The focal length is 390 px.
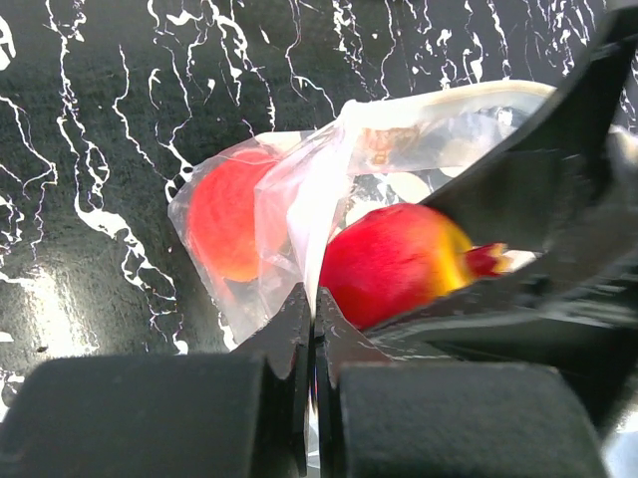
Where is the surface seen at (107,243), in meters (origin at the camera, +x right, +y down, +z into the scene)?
(-0.138, 0.001, 0.250)

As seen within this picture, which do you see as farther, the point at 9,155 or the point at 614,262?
the point at 9,155

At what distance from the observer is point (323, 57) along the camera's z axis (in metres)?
0.318

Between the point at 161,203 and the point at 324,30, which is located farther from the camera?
the point at 324,30

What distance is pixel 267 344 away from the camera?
90mm

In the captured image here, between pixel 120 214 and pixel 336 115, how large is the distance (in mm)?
183

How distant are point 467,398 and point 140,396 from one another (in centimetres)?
2.8

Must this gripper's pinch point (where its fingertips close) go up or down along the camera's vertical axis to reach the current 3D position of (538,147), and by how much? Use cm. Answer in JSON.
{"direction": "up", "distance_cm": 5.6}

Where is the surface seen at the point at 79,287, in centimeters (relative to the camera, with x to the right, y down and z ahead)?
(-15.2, 2.8, 24.3)

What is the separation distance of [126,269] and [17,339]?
0.071 meters

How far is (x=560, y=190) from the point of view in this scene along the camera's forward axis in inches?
6.14

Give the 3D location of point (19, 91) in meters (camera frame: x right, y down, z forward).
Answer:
(-0.181, -0.091, 0.231)

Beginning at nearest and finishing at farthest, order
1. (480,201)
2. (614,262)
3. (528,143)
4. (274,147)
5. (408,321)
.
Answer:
(614,262) < (408,321) < (528,143) < (480,201) < (274,147)

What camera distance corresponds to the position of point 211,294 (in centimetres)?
27.8

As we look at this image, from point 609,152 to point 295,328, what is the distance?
0.430ft

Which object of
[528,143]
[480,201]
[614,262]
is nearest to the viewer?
[614,262]

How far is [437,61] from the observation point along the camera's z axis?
1.210 feet

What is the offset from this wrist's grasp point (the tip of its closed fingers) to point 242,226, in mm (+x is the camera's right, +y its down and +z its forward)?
(-43, -29, 78)

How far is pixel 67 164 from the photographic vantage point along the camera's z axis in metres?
0.241

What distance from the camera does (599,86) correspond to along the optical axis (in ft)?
0.421

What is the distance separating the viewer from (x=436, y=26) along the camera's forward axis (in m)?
0.369

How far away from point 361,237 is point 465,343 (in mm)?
58

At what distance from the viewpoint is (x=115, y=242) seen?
0.827 ft

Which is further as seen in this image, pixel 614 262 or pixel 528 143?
pixel 528 143

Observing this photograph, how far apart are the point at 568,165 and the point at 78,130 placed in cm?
27.0

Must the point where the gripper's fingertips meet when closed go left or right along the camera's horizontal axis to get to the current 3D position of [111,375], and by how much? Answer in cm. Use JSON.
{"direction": "left", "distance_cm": 1.6}

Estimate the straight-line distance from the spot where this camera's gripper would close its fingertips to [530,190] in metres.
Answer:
0.099
